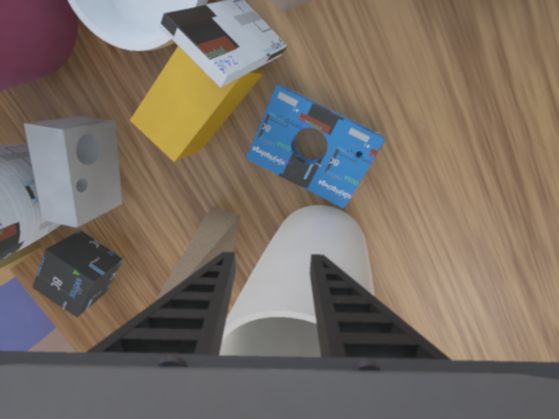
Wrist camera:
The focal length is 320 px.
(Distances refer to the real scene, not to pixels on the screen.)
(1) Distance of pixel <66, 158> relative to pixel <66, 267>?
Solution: 12.8 cm.
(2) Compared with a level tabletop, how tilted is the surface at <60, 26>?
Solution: 75°.
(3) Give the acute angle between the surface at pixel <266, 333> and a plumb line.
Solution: 1°.
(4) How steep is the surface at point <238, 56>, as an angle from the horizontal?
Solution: 68°.
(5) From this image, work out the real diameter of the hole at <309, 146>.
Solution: 3.0 cm.
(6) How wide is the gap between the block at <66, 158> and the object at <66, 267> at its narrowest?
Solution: 4.8 cm.
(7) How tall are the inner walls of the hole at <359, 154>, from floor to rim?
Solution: 0.6 cm.
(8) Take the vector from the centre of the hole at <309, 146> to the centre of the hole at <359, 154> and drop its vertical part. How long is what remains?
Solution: 4.0 cm.
